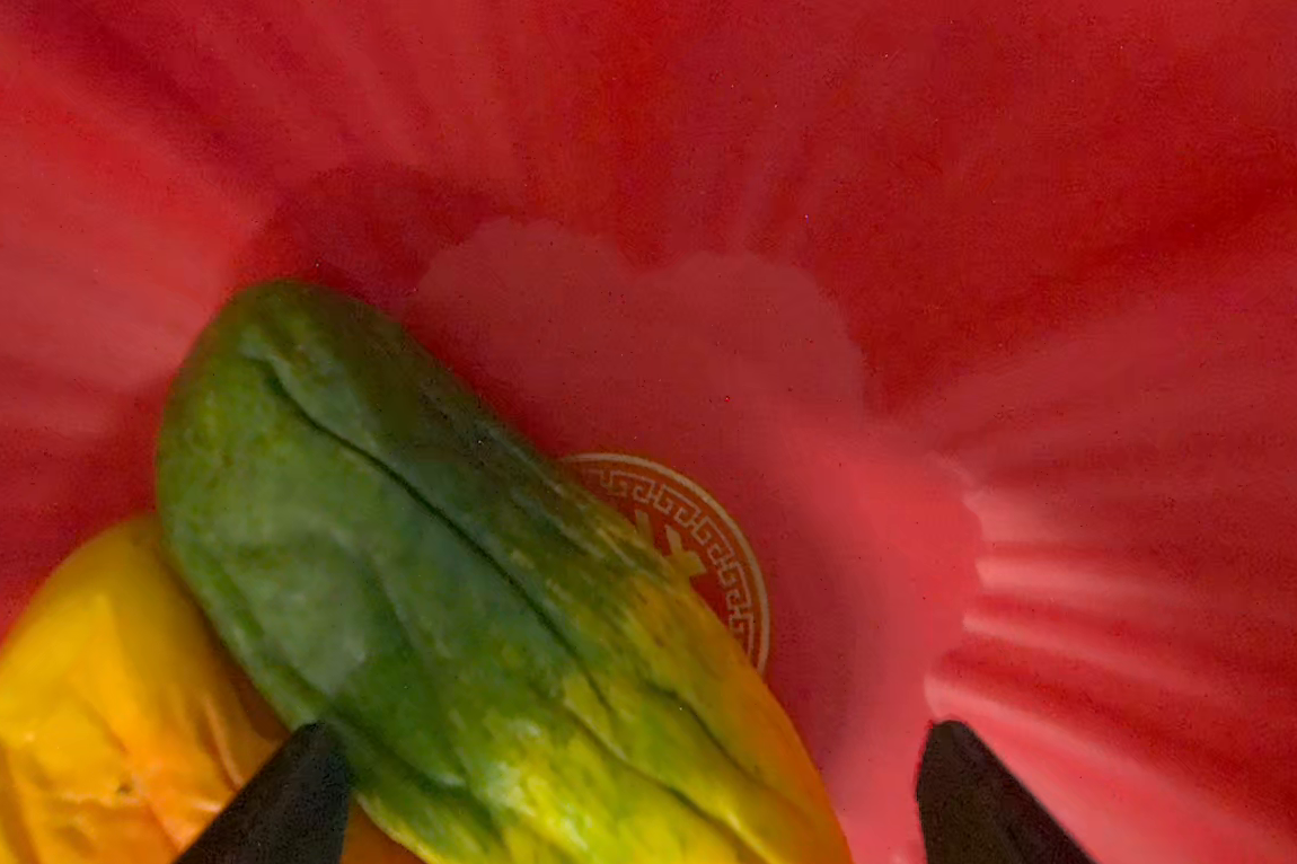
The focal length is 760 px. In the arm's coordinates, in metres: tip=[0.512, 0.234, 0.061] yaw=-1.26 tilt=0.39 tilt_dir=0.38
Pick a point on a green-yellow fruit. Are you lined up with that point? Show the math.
Green-yellow fruit: pixel (503, 633)
Going straight down, the gripper lands at: (636, 762)
Error right in the picture ≈ -0.016 m
Error up in the picture ≈ 0.015 m
Picture right, in the arm's axes = (cos(yaw), sin(yaw)) = (cos(-1.26), sin(-1.26)) = (0.306, -0.952)
Picture up, in the arm's axes = (-sin(yaw), cos(yaw)) = (0.952, 0.306)
Move = error right × picture right + error up × picture up = -0.016 × (0.306, -0.952) + 0.015 × (0.952, 0.306) = (0.009, 0.020) m
New position = tip + move = (0.512, 0.234) + (0.009, 0.020) = (0.521, 0.254) m
Distance to move = √(0.009² + 0.020²) = 0.022 m
Lined up (within 0.02 m)? 0.022 ≥ 0.02, so no
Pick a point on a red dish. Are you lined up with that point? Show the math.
Red dish: pixel (878, 24)
Going straight down, the gripper lands at: (636, 762)
Error right in the picture ≈ 0.030 m
Error up in the picture ≈ 0.085 m
Picture right, in the arm's axes = (cos(yaw), sin(yaw)) = (cos(-1.26), sin(-1.26)) = (0.306, -0.952)
Picture up, in the arm's axes = (-sin(yaw), cos(yaw)) = (0.952, 0.306)
Move = error right × picture right + error up × picture up = 0.030 × (0.306, -0.952) + 0.085 × (0.952, 0.306) = (0.090, -0.003) m
New position = tip + move = (0.512, 0.234) + (0.090, -0.003) = (0.602, 0.231) m
Distance to move = √(0.090² + (-0.003)²) = 0.090 m
Lined up (within 0.02 m)? 0.090 ≥ 0.02, so no
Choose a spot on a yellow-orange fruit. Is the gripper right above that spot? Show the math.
Yellow-orange fruit: pixel (105, 751)
Going straight down, the gripper lands at: (636, 762)
Error right in the picture ≈ -0.070 m
Error up in the picture ≈ -0.003 m
Picture right, in the arm's axes = (cos(yaw), sin(yaw)) = (cos(-1.26), sin(-1.26)) = (0.306, -0.952)
Picture up, in the arm's axes = (-sin(yaw), cos(yaw)) = (0.952, 0.306)
Move = error right × picture right + error up × picture up = -0.070 × (0.306, -0.952) + (-0.003) × (0.952, 0.306) = (-0.024, 0.066) m
New position = tip + move = (0.512, 0.234) + (-0.024, 0.066) = (0.488, 0.300) m
Distance to move = √((-0.024)² + 0.066²) = 0.070 m
Lined up (within 0.02 m)? 0.070 ≥ 0.02, so no
